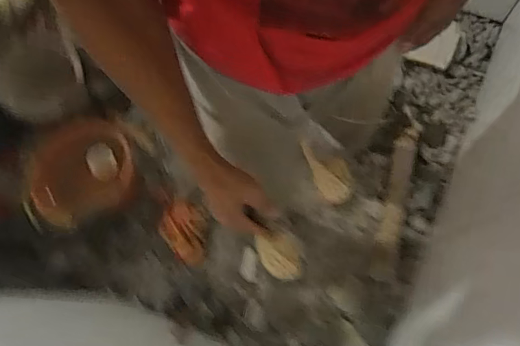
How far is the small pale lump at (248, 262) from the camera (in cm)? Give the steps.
Edges: (250, 247), (247, 282)
True span: about 11.0 cm
Span in the image = sqrt((250 - 247)^2 + (282 - 247)^2) = 35 px
Focal length: about 430 px
Distance from the camera = focal length * true span / span in the image = 430 * 11.0 / 35 = 135.1 cm
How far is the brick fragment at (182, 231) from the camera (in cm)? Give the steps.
Edges: (183, 198), (183, 262)
True span: about 20.0 cm
Span in the image = 262 - 198 = 64 px
Distance from the camera = focal length * true span / span in the image = 430 * 20.0 / 64 = 134.4 cm
